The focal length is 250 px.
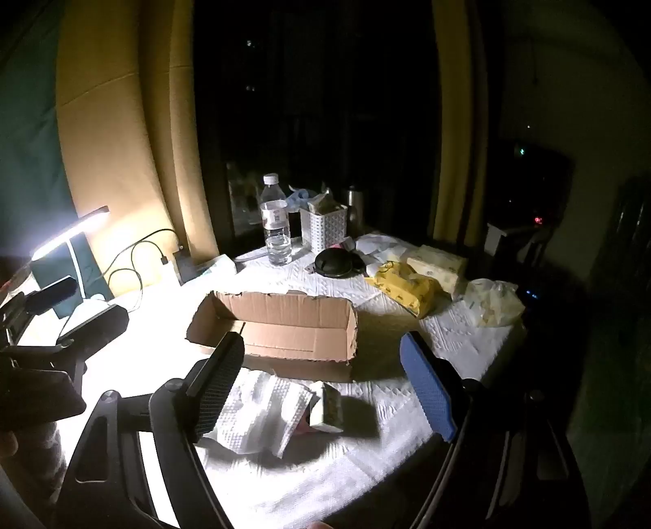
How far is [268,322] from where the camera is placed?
45.2cm

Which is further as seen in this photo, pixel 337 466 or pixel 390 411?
pixel 390 411

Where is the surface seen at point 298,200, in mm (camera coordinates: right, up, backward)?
(-64, 171, -650)

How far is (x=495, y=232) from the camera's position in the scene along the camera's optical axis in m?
0.954

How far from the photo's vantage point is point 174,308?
47.8cm

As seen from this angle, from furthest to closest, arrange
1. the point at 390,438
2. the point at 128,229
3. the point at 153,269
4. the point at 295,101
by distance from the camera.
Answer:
the point at 295,101
the point at 153,269
the point at 128,229
the point at 390,438

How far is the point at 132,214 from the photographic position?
402 mm

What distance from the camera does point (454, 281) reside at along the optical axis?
464 mm

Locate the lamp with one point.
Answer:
(69,232)

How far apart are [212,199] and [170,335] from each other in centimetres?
34.4

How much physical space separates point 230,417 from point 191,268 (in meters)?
0.371

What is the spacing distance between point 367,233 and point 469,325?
0.393 metres

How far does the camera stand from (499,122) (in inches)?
47.10

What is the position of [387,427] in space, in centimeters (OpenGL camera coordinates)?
(8.9, -22.3, -28.5)

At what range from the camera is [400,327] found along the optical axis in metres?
0.448

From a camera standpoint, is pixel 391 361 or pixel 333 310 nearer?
pixel 391 361

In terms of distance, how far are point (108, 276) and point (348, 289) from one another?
23.05 inches

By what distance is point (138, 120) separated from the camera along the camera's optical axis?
0.305 metres
